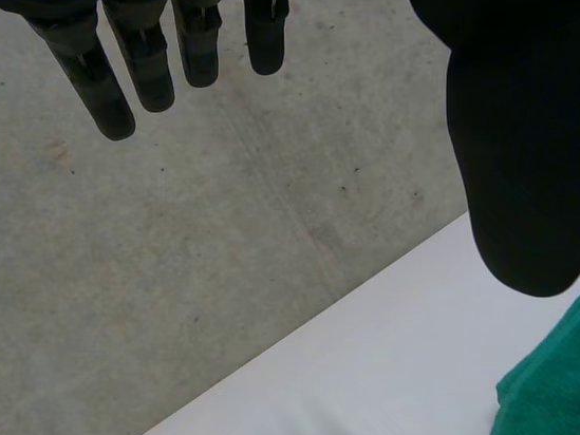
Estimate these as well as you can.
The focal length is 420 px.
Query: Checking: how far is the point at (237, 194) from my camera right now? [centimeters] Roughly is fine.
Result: I'd say 64 cm.
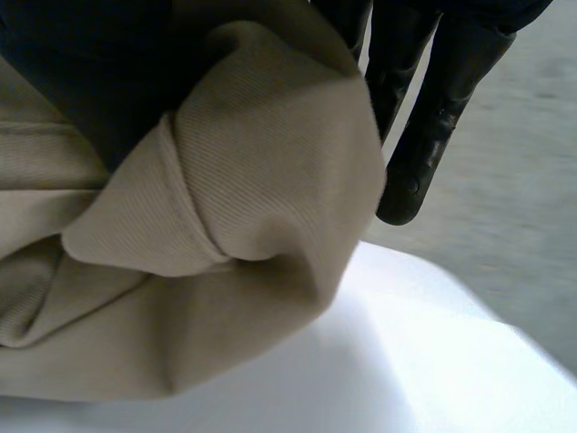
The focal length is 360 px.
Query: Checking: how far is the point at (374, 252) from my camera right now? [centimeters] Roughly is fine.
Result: I'd say 45 cm.
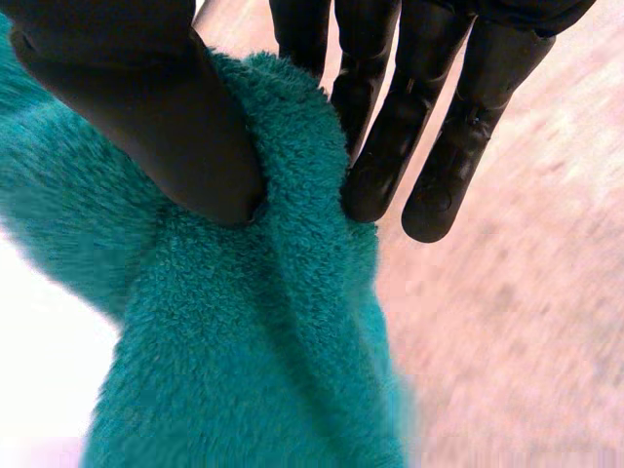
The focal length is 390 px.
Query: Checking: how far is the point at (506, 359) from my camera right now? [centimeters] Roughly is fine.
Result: I'd say 46 cm.
